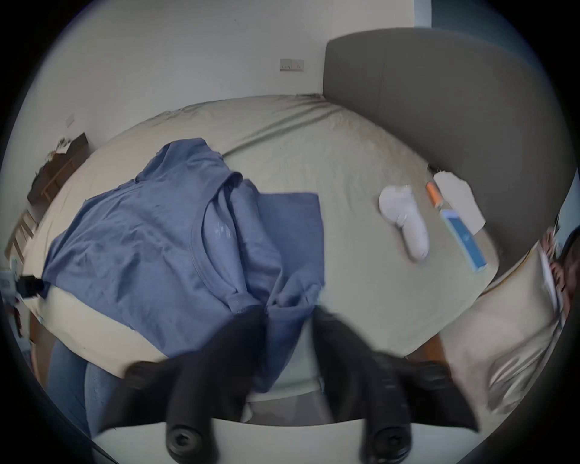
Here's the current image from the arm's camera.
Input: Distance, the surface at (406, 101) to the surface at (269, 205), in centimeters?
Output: 62.0 centimeters or so.
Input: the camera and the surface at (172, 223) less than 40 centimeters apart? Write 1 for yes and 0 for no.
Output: 1
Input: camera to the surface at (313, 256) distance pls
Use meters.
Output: Its depth is about 0.205 meters.
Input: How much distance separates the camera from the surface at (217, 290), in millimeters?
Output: Maybe 155 millimeters.
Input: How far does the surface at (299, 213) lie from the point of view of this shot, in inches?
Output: About 9.7 inches from the camera.
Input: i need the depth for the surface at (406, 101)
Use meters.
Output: That's 0.389 meters.
